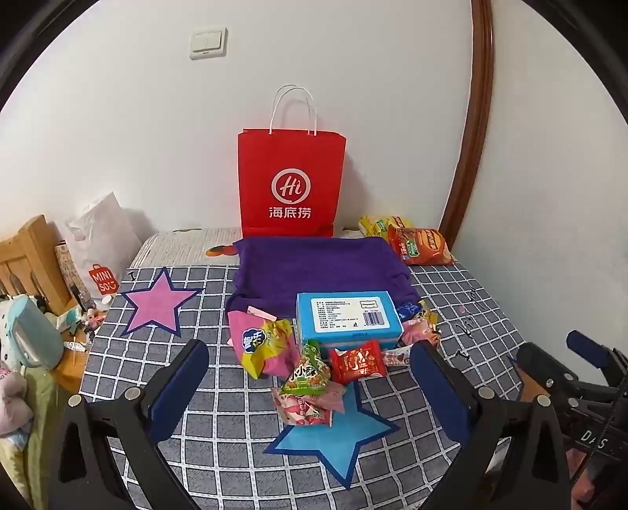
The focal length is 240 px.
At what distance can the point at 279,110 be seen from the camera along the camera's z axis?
0.49 m

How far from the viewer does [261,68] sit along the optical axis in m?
0.41

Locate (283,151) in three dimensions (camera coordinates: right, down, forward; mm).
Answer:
(-54, -246, 446)

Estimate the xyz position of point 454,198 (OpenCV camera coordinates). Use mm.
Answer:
(507, -258, 706)

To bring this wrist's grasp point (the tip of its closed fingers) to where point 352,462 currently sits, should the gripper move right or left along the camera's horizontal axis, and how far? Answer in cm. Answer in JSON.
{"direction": "right", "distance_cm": 5.3}

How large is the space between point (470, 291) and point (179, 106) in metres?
0.86

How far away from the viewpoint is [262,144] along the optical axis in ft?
1.41

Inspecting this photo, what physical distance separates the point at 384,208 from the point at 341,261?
29.2 cm

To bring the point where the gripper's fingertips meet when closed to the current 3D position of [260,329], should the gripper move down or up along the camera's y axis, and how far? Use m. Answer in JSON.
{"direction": "down", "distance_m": 0.043}

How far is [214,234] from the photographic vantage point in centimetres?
61.1

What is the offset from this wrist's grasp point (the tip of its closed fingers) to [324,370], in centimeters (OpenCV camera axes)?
(1.9, 9.1, 15.9)

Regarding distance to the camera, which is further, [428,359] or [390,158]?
[390,158]

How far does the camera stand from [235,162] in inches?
21.51

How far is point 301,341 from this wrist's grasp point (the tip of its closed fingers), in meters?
0.20

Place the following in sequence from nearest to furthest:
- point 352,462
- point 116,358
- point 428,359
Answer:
point 428,359, point 352,462, point 116,358

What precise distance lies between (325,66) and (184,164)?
433mm

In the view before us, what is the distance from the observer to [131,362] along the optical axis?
287mm

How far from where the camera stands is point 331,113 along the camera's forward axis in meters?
0.51

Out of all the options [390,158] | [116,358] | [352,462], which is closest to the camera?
[352,462]

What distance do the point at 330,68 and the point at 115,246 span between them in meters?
0.70

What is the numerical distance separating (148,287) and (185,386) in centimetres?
44.7

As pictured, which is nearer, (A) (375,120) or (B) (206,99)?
(B) (206,99)

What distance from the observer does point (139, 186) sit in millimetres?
511

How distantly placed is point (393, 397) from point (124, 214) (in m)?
0.73

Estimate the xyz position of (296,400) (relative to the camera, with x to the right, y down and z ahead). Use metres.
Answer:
(-0.017, 0.163, 0.277)

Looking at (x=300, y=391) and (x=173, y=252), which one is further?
(x=173, y=252)

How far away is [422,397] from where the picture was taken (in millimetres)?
297
